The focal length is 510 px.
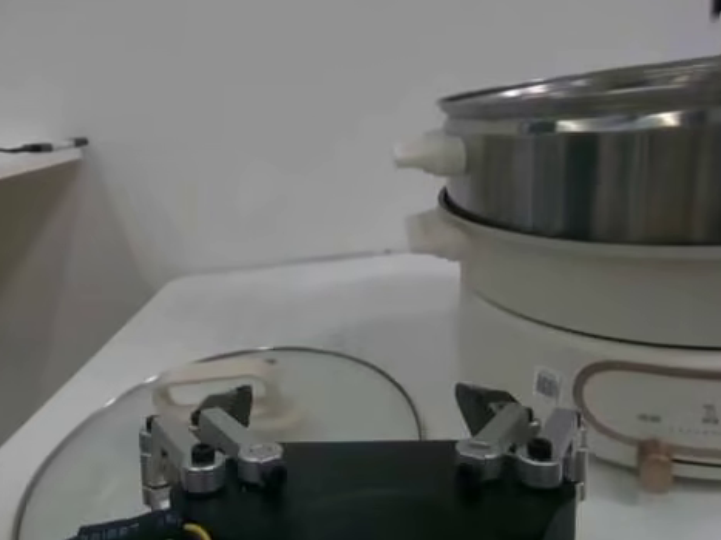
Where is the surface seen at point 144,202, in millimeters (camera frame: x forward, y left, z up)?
(718, 315, 97)

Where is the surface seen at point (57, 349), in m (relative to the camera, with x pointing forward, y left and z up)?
(0.790, 0.492, -0.129)

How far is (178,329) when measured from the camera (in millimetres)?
572

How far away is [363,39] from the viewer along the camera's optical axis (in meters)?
0.65

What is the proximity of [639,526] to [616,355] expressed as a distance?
8.9cm

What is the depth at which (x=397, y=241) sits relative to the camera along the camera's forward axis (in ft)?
2.41

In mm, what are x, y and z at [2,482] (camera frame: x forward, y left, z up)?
(353, 264, -156)

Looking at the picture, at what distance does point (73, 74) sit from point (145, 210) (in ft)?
0.66

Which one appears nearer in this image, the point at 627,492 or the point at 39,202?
the point at 627,492

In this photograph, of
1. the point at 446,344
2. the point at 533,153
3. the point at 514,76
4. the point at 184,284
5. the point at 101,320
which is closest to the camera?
the point at 533,153

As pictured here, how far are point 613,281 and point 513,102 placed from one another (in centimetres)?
10.8

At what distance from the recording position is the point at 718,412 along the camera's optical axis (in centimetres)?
26.7

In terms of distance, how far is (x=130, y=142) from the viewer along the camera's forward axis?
69.2 cm

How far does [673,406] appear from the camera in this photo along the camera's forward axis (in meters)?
0.27

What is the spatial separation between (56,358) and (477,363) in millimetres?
723

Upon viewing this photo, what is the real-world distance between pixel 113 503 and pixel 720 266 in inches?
14.53

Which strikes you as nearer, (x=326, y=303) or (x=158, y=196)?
(x=326, y=303)

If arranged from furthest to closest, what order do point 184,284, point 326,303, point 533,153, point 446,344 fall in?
point 184,284 > point 326,303 > point 446,344 > point 533,153

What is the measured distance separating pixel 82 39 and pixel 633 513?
2.523 feet

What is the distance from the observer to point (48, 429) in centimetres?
41.1

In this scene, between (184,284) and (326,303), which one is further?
(184,284)

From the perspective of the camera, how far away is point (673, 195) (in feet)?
0.79

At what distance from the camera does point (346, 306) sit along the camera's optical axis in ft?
1.91
